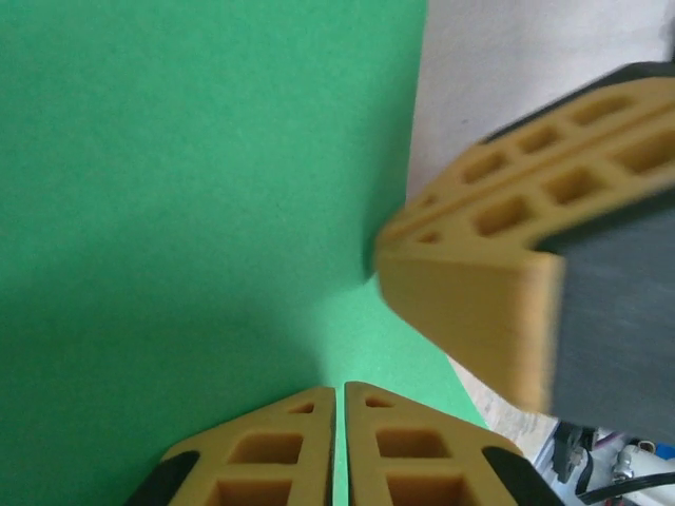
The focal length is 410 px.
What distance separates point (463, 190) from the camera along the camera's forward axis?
85mm

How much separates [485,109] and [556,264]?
0.281 feet

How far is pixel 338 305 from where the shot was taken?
3.62 inches

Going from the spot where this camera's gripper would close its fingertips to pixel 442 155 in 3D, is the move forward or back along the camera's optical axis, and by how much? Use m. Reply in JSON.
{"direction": "forward", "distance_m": 0.024}

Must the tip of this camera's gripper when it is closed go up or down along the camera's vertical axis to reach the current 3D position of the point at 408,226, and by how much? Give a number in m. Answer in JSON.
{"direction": "up", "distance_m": 0.039}

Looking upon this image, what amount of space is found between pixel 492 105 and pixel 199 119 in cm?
10.2

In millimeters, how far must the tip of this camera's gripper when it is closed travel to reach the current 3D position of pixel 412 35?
88

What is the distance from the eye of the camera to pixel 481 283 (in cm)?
6.7

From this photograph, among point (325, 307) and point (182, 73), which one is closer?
point (182, 73)

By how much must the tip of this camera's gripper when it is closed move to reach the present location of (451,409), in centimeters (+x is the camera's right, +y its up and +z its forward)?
(4.5, -2.7, 6.4)

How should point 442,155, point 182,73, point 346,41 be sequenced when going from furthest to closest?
1. point 442,155
2. point 346,41
3. point 182,73

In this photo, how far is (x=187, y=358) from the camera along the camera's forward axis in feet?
0.220

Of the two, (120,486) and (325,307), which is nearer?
(120,486)

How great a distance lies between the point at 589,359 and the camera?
6.6 centimetres

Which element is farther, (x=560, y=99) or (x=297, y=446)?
(x=560, y=99)

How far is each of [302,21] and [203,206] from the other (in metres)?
0.039

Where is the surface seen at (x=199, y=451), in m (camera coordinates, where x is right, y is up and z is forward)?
(-0.021, -0.032, 0.064)

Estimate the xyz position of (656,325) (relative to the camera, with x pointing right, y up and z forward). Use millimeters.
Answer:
(49, -11, 61)

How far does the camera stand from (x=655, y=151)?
66mm

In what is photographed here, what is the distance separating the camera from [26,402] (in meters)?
0.052

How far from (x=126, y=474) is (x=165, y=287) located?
0.100ft

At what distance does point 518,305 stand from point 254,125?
0.052 meters

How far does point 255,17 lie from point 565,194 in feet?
0.201

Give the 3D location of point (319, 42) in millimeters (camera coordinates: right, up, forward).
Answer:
(-3, 40, 78)

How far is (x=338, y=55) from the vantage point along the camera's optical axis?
3.23 inches

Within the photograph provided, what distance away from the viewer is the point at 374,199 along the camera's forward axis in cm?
9.7

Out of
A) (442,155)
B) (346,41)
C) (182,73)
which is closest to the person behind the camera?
(182,73)
